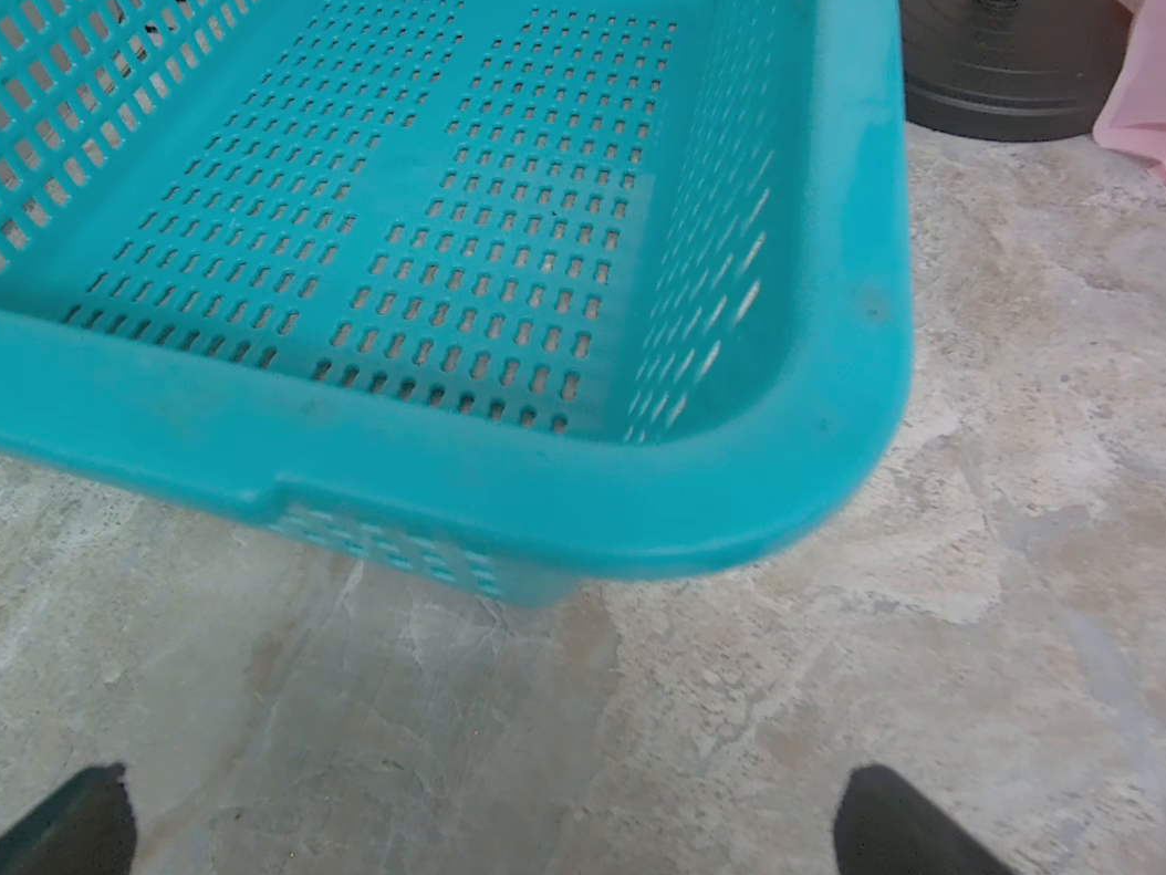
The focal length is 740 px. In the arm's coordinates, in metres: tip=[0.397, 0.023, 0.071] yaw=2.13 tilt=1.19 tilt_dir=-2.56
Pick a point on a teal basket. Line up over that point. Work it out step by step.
Teal basket: pixel (491, 476)
Spot straight below the gripper: (509, 872)
Offset right in the image ≈ 0.002 m
Offset up in the image ≈ 0.015 m
Image right, in the arm's axes = (cos(yaw), sin(yaw)) = (cos(2.13), sin(2.13)) = (-0.531, 0.848)
Image up, in the arm's axes = (-sin(yaw), cos(yaw)) = (-0.848, -0.531)
Move = offset right × image right + offset up × image up = 0.002 × (-0.531, 0.848) + 0.015 × (-0.848, -0.531) = (-0.014, -0.006) m
New position = tip + move = (0.397, 0.023) + (-0.014, -0.006) = (0.383, 0.017) m
Distance to move = √((-0.014)² + (-0.006)²) = 0.015 m
Lined up before the move (within 0.02 m)? 0.015 < 0.02, so yes
